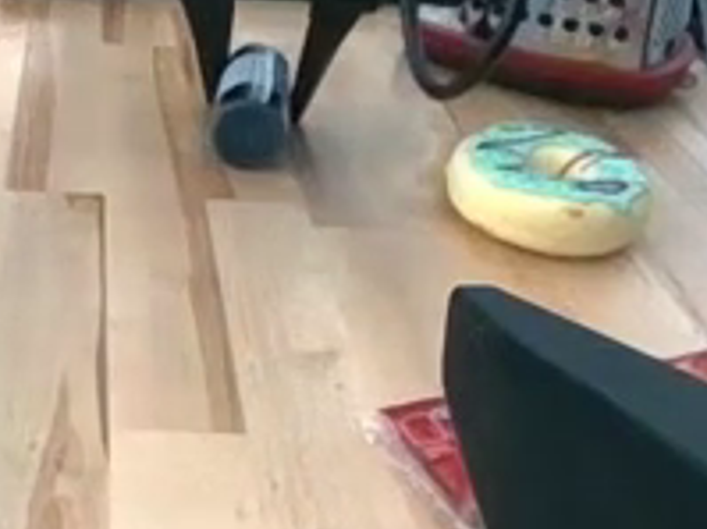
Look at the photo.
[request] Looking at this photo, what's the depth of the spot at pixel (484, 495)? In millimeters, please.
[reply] Its depth is about 107 mm.
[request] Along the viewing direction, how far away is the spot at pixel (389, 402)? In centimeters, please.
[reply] Depth: 39.9 cm.
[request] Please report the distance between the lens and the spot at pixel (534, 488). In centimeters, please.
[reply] The camera is 9.8 cm from the spot at pixel (534, 488).
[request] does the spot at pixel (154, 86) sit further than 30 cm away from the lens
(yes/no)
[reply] Yes.
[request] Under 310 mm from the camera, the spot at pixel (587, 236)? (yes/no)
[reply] No.
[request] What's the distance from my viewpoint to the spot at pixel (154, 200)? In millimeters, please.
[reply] It's about 491 mm away.
